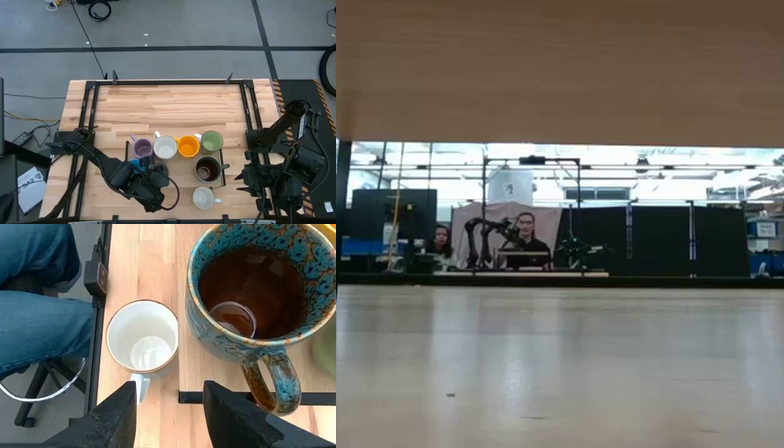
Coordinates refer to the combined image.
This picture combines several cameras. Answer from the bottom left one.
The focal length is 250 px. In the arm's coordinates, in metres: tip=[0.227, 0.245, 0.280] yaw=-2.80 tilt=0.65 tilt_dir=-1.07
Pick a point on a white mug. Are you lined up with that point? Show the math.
White mug: at (141, 345)
Where the gripper would land if lowered vertically: (179, 410)
Gap right in the image ≈ -0.043 m
Gap up in the image ≈ 0.075 m
Image right, in the arm's axes = (cos(yaw), sin(yaw)) = (cos(-2.80), sin(-2.80)) = (-0.942, -0.335)
Image up, in the arm's axes = (-sin(yaw), cos(yaw)) = (0.335, -0.942)
Move = gap right × image right + gap up × image up = -0.043 × (-0.942, -0.335) + 0.075 × (0.335, -0.942) = (0.066, -0.056) m
Goal = tip + move = (0.227, 0.245) + (0.066, -0.056) = (0.293, 0.189) m
Distance to move = √(0.066² + (-0.056)²) = 0.087 m
Lined up (within 0.02 m)? 0.087 ≥ 0.02, so no
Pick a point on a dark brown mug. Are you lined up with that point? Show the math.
Dark brown mug: at (263, 283)
Where the gripper would land if lowered vertically: (179, 410)
Gap right in the image ≈ 0.080 m
Gap up in the image ≈ 0.103 m
Image right, in the arm's axes = (cos(yaw), sin(yaw)) = (cos(-2.80), sin(-2.80)) = (-0.942, -0.335)
Image up, in the arm's axes = (-sin(yaw), cos(yaw)) = (0.335, -0.942)
Move = gap right × image right + gap up × image up = 0.080 × (-0.942, -0.335) + 0.103 × (0.335, -0.942) = (-0.041, -0.124) m
Goal = tip + move = (0.227, 0.245) + (-0.041, -0.124) = (0.186, 0.121) m
Distance to move = √((-0.041)² + (-0.124)²) = 0.131 m
Lined up (within 0.02 m)? 0.131 ≥ 0.02, so no
